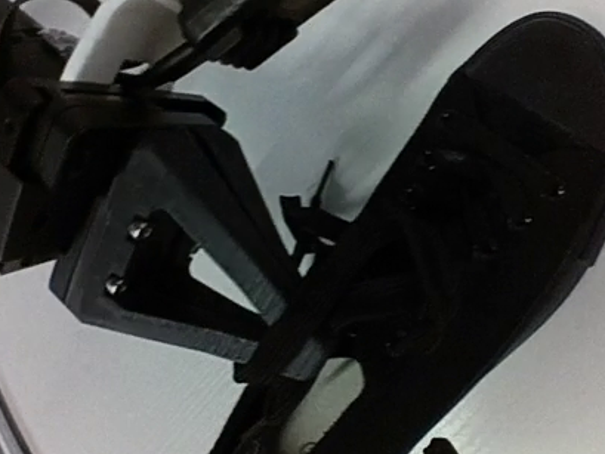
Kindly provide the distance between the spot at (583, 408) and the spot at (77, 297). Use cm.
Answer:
around 19.6cm
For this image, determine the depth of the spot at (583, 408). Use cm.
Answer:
around 18.1cm
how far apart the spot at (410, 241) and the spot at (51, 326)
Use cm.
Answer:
around 27.0cm
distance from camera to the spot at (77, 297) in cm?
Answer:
around 14.7cm
